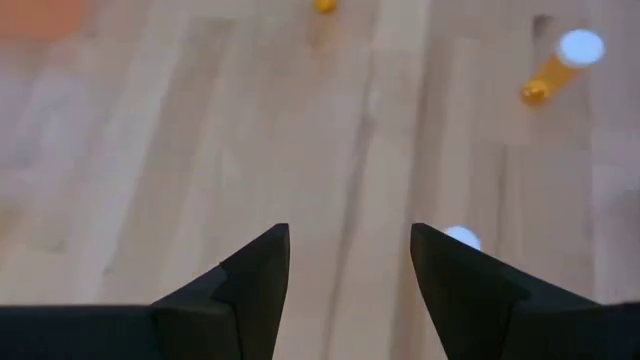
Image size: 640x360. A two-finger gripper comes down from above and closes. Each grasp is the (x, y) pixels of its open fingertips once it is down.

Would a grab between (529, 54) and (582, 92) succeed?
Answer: Yes

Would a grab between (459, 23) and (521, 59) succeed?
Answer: No

